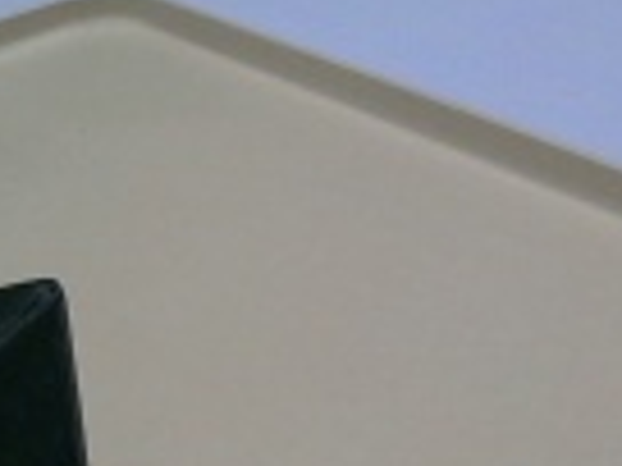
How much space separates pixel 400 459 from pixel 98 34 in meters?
0.274

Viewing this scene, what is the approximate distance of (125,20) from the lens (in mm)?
438

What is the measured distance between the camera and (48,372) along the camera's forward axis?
86 mm

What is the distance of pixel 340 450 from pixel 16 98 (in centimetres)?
22.5

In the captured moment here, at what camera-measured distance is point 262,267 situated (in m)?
0.280

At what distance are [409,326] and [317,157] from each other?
0.310 feet

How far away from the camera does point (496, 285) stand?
26.1cm

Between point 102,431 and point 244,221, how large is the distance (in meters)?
0.087

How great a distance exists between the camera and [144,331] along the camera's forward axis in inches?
10.36

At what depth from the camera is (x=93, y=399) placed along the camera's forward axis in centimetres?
24.3

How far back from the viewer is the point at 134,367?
0.826 feet

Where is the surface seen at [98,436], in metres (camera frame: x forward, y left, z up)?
(0.233, 0.047, -0.046)

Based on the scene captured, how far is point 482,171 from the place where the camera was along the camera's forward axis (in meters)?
0.311

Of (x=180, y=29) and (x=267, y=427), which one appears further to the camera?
(x=180, y=29)

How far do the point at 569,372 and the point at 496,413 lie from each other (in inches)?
0.87

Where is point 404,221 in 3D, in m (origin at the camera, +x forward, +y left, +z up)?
(0.291, -0.028, 0.003)

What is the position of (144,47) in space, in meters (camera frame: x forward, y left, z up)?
(0.415, 0.064, 0.073)

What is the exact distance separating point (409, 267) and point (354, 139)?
3.03 inches

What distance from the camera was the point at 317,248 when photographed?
0.938 ft
